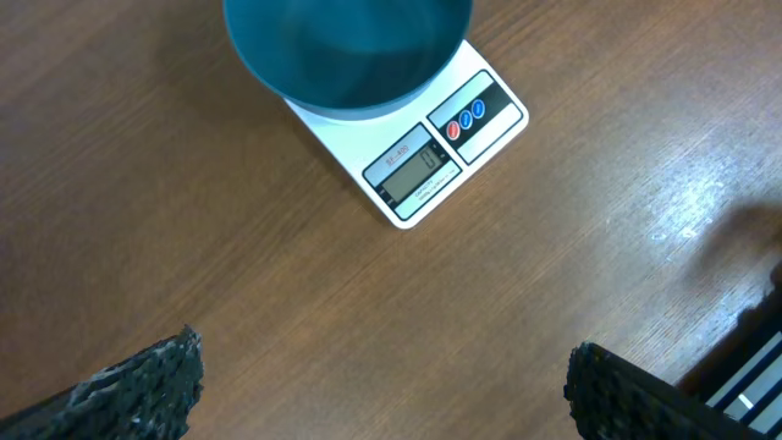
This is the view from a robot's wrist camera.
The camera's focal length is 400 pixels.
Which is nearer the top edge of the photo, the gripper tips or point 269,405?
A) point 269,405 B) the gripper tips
B)
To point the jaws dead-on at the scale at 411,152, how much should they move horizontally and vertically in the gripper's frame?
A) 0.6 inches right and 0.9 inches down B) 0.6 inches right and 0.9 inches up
A)
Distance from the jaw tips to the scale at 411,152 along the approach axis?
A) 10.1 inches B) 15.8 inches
A)
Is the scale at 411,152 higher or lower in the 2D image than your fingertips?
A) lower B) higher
B)
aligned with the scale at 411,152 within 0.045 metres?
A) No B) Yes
B)
